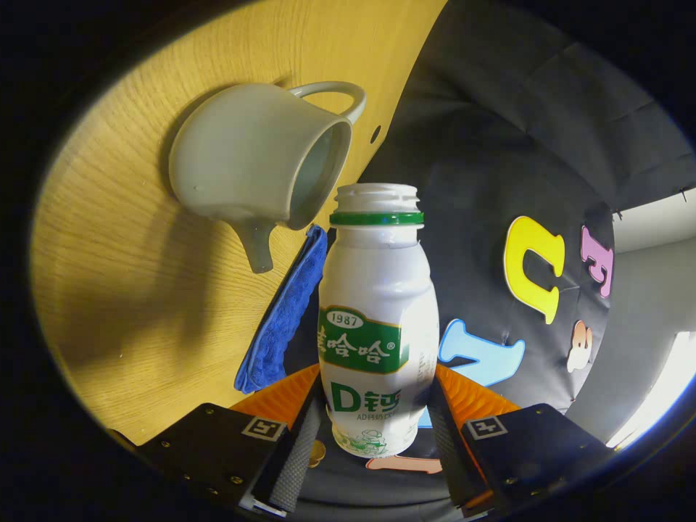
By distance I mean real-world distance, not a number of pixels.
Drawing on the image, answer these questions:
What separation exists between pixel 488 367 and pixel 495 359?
30mm

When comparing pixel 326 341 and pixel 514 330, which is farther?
pixel 514 330

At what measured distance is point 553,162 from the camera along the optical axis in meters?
0.52

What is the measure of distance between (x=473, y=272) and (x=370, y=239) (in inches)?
20.54

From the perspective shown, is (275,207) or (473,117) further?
(473,117)

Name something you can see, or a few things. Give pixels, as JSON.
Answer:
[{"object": "water bottle", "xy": [376, 319]}, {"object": "blue coaster", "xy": [286, 312]}, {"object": "teapot", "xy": [249, 156]}]

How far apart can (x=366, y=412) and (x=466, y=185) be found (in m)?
0.67

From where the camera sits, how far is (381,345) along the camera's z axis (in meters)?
0.08

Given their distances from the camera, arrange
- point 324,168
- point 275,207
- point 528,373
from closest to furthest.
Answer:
point 275,207, point 324,168, point 528,373

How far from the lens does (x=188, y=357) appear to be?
165mm

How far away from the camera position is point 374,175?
1.906ft

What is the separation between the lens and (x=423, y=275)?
91mm

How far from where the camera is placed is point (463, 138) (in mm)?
538

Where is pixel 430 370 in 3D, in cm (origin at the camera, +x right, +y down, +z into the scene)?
(4.0, 6.2, 9.8)

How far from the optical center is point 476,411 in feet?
0.23

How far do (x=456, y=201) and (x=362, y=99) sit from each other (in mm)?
545

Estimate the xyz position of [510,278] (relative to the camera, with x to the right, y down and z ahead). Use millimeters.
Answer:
(433, 50, 513)

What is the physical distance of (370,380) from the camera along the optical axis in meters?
0.09
